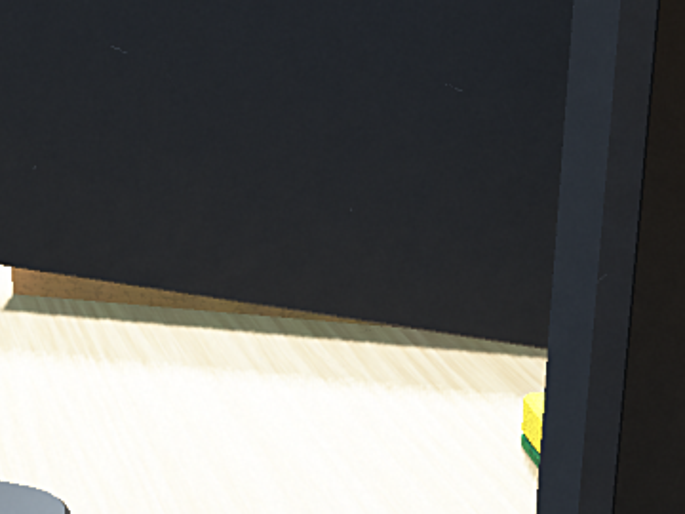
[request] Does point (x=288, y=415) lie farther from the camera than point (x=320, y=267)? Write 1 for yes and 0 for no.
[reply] 1
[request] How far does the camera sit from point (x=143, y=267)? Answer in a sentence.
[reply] I'd say 45.9 centimeters.
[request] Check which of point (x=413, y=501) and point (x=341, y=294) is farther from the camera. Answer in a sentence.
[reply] Point (x=413, y=501), it's more distant.
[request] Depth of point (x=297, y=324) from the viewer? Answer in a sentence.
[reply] The depth is 79.2 centimeters.
